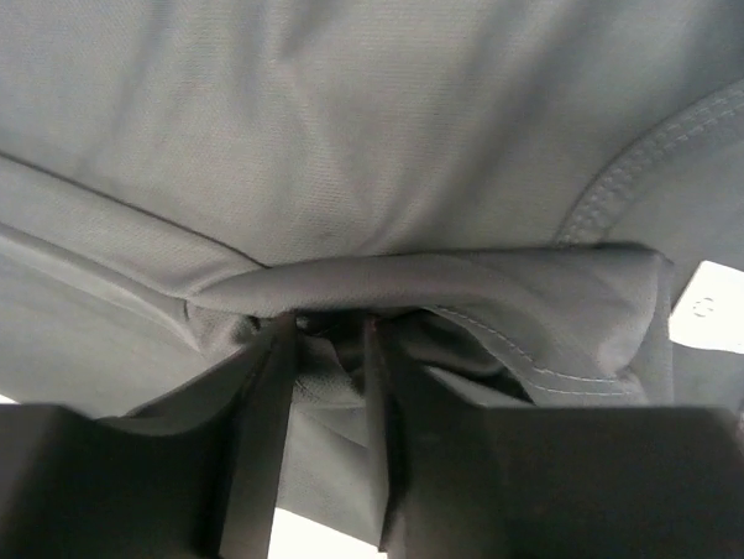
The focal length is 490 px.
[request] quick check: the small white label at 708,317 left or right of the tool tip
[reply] right
